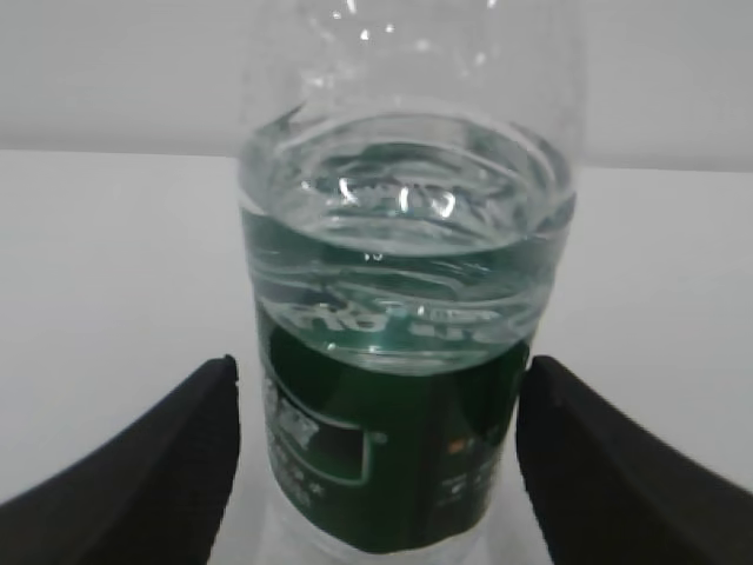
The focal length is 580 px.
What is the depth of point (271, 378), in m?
0.115
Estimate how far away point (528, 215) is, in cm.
29.6
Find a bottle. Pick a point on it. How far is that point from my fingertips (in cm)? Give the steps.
Where the fingertips would meet: pixel (373, 383), depth ≈ 12.1 cm
Bottle: pixel (412, 150), depth ≈ 34.0 cm
Ahead = object depth − fingertip depth = 34.0 − 12.1 = 21.9 cm
Right of the fingertips ≈ 2.1 cm
Down from the fingertips ≈ -9.1 cm
Total distance = √(ahead² + right² + down²) = √(21.9² + 2.1² + (-9.1)²) = 23.8 cm
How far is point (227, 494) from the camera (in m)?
0.113
